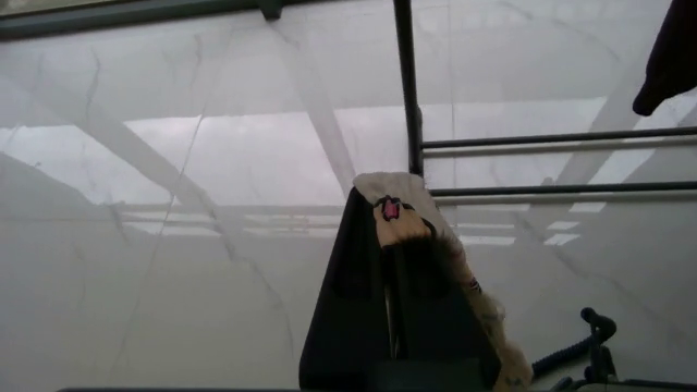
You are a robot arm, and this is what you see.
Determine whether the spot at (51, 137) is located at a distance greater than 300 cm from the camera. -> No
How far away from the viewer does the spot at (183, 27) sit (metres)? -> Around 1.343 m
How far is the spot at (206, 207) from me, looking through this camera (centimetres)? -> Around 96.6 cm
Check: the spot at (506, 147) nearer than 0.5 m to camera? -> No
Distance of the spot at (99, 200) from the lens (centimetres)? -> Around 104.1 cm
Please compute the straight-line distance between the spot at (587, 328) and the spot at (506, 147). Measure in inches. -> Around 17.3 in
